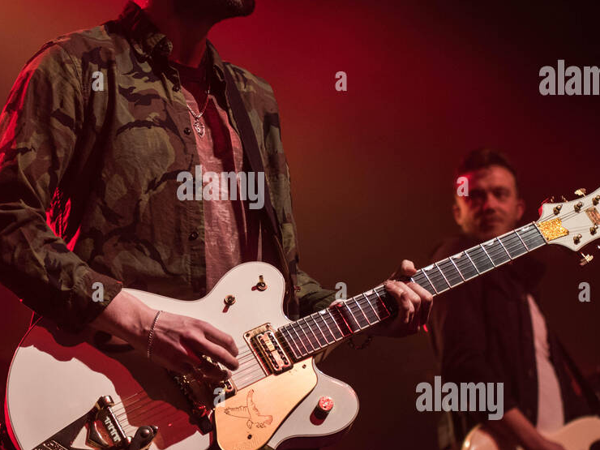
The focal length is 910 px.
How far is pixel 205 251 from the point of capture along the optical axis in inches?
104

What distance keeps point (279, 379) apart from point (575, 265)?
317 centimetres

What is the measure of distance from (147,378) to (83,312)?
269mm

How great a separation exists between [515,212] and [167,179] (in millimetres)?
2612

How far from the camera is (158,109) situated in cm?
271

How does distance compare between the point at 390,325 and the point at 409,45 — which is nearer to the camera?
the point at 390,325

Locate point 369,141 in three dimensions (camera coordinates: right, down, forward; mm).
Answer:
(357, -434, 4803)

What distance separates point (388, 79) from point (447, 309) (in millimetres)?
1217

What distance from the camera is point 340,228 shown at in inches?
186

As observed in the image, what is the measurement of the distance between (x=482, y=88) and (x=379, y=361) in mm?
1571

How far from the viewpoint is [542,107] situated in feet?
16.5

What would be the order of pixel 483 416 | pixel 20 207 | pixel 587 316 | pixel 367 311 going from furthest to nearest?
pixel 587 316 → pixel 483 416 → pixel 367 311 → pixel 20 207

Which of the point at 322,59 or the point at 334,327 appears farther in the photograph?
the point at 322,59

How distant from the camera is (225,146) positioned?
2817 millimetres

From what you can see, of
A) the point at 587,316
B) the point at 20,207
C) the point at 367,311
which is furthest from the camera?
the point at 587,316

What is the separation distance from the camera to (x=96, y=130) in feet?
8.50

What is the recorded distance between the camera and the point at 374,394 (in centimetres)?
504

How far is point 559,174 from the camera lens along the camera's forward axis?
514 centimetres

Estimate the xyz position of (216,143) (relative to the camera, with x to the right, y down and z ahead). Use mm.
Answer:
(-258, -254, 2822)

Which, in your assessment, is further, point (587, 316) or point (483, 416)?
point (587, 316)

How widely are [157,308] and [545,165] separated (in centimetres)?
321

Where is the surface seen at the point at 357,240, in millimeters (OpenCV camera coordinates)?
(297, 80, 4770)

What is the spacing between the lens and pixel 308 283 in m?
2.97
